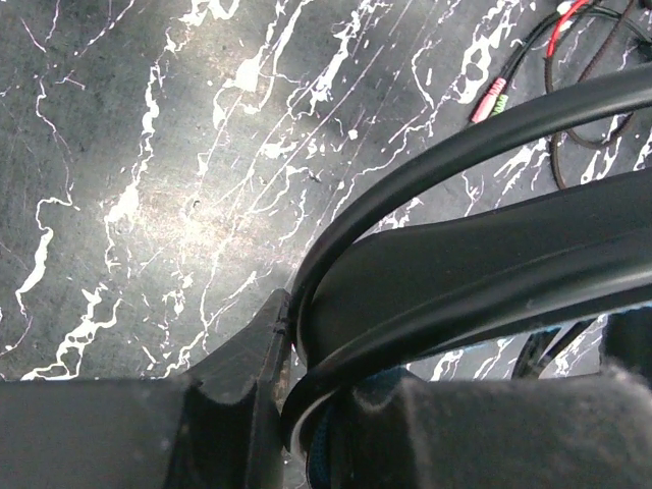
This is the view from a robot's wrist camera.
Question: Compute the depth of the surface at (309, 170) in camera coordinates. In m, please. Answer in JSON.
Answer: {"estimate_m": 0.302}

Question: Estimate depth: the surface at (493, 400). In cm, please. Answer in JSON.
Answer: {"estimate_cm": 3.3}

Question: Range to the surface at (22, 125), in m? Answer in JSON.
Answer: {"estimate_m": 0.235}

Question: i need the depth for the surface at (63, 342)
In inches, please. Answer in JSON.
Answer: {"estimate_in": 11.6}

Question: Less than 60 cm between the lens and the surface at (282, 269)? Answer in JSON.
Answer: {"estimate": true}

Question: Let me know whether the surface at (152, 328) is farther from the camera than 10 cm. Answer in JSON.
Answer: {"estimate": true}

